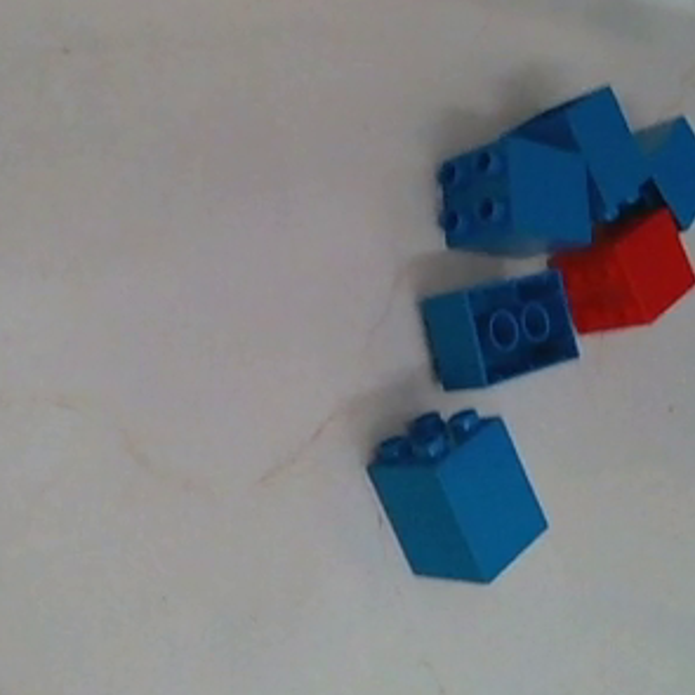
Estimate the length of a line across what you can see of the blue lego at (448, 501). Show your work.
Actual span ≈ 4.2 cm
Edge pixels: (394, 527), (522, 468)
Apparent span = √((522 − 394)² + (527 − 468)²) = 141 px
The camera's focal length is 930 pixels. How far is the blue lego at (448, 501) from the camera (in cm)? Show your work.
Depth = focal length × actual span / apparent span = 930 × 4.2 / 141 = 27.7 cm
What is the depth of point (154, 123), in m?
0.263
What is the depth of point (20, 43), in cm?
24.5
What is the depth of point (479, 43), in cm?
34.9
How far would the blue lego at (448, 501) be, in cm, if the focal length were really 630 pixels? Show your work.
Depth = focal length × actual span / apparent span = 630 × 4.2 / 141 = 18.8 cm
